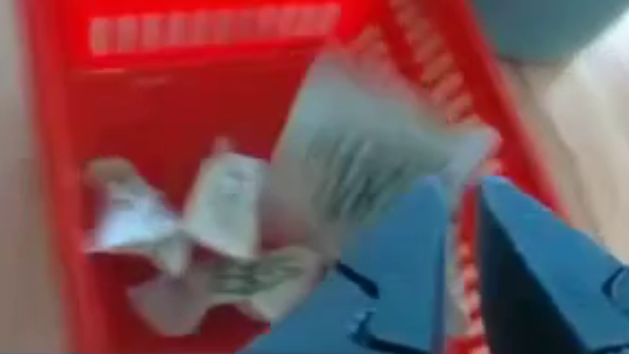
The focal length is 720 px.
The point at [130, 275] sits 18.5 cm from the camera.
Of the point at [236, 113] and the point at [546, 286], the camera is farther from the point at [236, 113].
The distance between the camera and the point at [89, 82] comes out to 21.3 cm.
In this photo, of the point at [298, 203] and the point at [509, 75], the more distant one is the point at [509, 75].
